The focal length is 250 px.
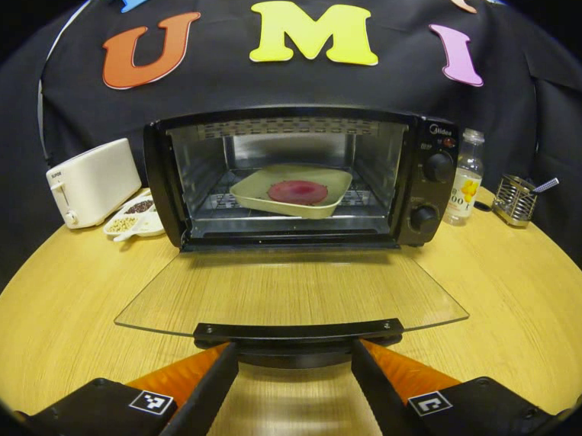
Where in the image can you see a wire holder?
(514, 200)

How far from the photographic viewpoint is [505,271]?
0.766 ft

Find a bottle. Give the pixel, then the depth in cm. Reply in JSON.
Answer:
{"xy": [466, 177], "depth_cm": 30.0}

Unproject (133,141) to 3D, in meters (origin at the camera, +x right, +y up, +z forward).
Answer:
(-0.424, 0.248, 0.529)

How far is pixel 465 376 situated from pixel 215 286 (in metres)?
0.272

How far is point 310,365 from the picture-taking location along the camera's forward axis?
0.128m

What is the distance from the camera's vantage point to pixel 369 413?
0.370 feet

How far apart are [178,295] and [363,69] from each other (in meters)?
0.654

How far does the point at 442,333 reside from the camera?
0.561ft

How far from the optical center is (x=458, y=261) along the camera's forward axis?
10.40 inches

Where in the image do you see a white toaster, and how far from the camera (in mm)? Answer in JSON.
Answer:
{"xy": [94, 181], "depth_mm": 345}

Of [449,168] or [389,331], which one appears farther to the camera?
[449,168]

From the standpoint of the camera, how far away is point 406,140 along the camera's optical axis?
21.5 cm

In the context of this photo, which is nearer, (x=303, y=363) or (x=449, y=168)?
(x=303, y=363)

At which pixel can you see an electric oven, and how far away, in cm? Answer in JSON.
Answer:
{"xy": [302, 177], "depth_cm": 34.7}

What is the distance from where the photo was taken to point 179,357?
16.4 centimetres

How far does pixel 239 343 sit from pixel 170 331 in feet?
0.348

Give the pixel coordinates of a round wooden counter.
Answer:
(58, 322)

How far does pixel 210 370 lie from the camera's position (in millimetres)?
93

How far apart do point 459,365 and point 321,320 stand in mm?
142

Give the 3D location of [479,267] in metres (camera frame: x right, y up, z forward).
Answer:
(0.251, -0.068, 0.247)

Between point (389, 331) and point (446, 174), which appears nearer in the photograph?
point (389, 331)
